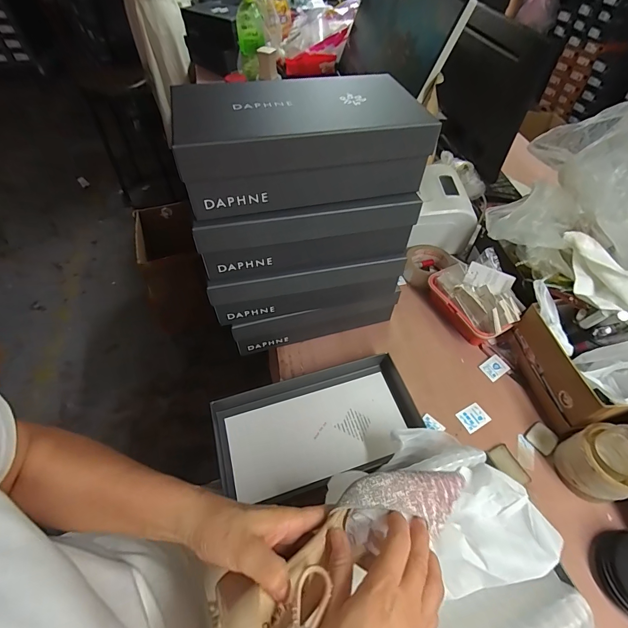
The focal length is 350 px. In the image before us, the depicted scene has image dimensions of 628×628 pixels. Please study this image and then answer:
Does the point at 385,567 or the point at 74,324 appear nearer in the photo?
the point at 385,567

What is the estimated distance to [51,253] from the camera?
163.0 centimetres

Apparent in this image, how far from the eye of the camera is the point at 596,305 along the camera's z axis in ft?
1.697

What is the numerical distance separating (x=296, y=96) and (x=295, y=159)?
10.3cm

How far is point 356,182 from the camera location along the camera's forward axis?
0.428m

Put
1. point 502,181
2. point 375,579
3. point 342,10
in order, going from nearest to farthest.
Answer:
point 375,579 → point 502,181 → point 342,10

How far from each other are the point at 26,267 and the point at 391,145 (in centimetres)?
185.3

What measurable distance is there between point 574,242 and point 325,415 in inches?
20.37

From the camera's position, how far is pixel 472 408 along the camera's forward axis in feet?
1.918

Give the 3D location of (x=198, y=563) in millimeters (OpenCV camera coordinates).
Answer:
(-137, 298, 445)

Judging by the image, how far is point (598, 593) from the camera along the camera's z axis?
44.3 centimetres

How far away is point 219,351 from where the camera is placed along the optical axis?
136.7 cm

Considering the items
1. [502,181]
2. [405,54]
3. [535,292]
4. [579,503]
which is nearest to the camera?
[579,503]

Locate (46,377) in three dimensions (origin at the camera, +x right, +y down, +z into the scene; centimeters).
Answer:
(-102.3, 23.6, 139.7)

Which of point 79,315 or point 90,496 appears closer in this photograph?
point 90,496

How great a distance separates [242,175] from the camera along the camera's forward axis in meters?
0.382

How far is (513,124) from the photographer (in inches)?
29.98

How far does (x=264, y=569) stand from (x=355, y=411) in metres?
0.312

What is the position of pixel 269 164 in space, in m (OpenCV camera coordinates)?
(-0.049, -0.165, 0.378)

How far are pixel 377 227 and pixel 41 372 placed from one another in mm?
1504

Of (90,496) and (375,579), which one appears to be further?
(90,496)

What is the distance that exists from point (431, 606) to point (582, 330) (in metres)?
0.491

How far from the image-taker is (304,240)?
1.532 ft
